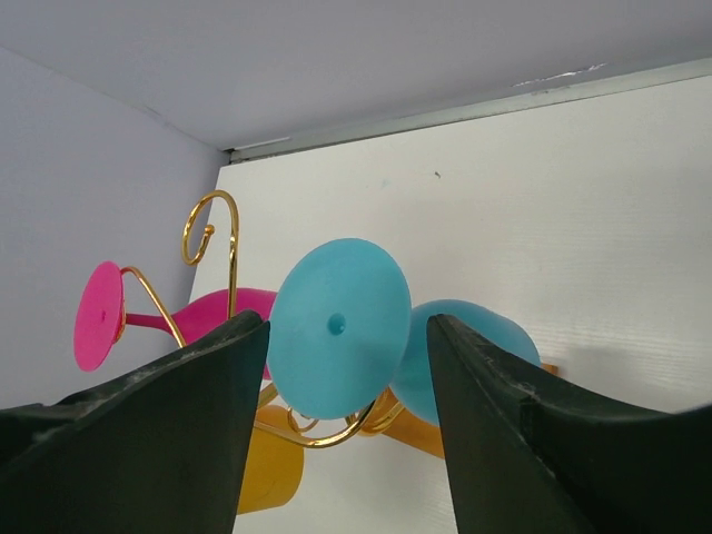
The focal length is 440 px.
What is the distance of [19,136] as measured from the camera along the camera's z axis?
2.189ft

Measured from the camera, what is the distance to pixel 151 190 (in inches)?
32.88

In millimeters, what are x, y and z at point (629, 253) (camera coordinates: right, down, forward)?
(260, -10, 407)

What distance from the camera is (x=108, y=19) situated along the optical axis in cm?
53.8

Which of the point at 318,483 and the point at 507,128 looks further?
the point at 318,483

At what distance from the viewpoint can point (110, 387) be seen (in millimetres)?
81

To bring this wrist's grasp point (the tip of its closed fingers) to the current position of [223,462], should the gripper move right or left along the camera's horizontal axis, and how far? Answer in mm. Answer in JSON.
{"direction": "left", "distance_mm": 26}

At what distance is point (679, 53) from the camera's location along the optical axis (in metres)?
0.421

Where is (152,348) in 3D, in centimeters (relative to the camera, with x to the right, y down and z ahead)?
(-39.5, 16.8, 85.6)

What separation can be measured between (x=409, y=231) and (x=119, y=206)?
21.64 inches

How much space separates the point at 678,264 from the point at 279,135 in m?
0.646

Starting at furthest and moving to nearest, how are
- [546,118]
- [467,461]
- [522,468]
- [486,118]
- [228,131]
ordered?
[228,131], [486,118], [546,118], [467,461], [522,468]

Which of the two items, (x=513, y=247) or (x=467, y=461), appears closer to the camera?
(x=467, y=461)

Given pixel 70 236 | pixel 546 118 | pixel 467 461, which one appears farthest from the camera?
pixel 70 236

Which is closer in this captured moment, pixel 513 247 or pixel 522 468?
pixel 522 468

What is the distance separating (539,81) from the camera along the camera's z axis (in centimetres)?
50.5

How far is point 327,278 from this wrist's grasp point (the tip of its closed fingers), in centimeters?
4.0

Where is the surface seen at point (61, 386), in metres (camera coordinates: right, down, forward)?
(-0.496, 0.209, 0.735)

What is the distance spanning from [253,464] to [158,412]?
0.304 m

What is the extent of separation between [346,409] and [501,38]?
43.9 cm

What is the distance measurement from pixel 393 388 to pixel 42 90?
76.9 cm

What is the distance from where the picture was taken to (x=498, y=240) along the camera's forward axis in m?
0.493

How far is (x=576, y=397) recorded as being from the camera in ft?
0.244

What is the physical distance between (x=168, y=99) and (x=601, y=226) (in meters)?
0.685

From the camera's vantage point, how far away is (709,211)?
0.376m

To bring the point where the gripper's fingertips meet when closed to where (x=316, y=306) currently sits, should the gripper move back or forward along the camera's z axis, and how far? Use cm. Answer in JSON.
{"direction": "forward", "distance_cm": 3.6}

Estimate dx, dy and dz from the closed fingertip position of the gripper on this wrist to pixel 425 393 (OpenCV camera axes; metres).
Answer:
(0.039, 0.047, 0.070)
